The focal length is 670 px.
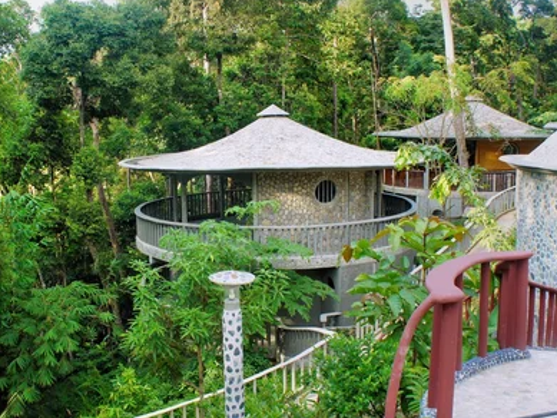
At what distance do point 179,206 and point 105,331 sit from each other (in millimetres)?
4302

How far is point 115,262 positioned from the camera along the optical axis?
63.8 feet

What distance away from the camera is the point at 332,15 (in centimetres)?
3082

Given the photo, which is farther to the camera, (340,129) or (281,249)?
(340,129)

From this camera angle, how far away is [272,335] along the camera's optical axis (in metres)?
13.7

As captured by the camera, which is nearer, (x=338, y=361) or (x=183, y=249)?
(x=338, y=361)

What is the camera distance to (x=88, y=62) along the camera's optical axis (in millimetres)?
19082

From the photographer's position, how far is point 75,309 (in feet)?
43.4

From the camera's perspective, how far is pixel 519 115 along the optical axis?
1446 inches

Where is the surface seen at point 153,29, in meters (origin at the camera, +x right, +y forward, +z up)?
(-4.04, 21.49, 5.82)

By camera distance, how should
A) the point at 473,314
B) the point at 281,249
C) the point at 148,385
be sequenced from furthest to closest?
the point at 281,249, the point at 148,385, the point at 473,314

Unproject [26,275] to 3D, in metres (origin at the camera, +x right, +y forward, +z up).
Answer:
(-5.50, 14.18, -1.45)

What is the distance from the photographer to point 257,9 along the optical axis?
26.8m

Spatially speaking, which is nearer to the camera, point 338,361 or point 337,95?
point 338,361

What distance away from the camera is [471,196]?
44.4 feet

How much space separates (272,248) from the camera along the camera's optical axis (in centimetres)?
1157

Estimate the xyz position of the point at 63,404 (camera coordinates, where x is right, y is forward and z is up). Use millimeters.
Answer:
(-4317, 13057, -3931)

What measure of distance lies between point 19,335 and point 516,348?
996 cm

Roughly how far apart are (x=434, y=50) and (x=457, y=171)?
23.4 meters

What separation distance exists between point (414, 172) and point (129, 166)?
12.8 m

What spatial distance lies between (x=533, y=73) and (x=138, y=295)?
36.3m

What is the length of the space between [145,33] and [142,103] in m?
2.20

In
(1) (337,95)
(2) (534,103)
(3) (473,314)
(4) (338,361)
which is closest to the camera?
(4) (338,361)
